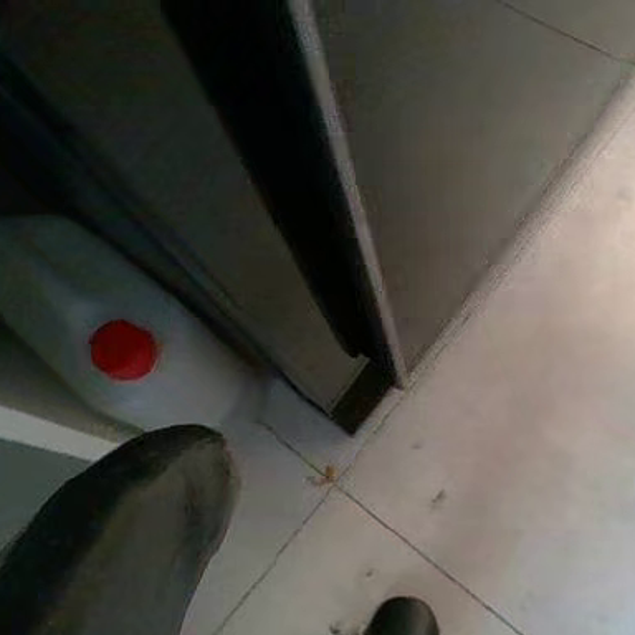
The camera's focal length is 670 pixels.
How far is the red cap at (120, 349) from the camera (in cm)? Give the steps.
Physical span ≈ 4.9 cm
Endpoints: (92, 335), (154, 366)
Span in the image = √((154 − 92)² + (366 − 335)²) = 69 px
Distance = focal length × physical span ÷ span in the image = 670 × 4.9 ÷ 69 = 47.6 cm
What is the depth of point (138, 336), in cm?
49.3
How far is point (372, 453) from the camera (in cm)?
66.5
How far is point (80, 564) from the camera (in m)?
0.06
